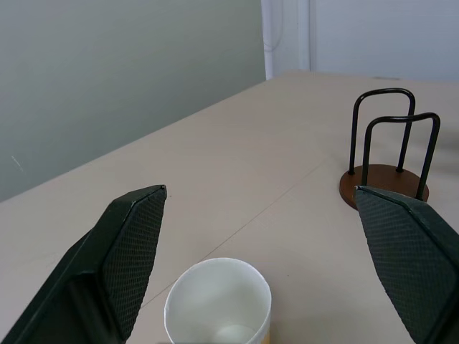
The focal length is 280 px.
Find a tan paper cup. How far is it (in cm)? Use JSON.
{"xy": [219, 302], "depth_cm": 23.5}
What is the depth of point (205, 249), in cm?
34.6
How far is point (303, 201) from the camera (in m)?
0.386
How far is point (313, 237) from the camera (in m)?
0.331
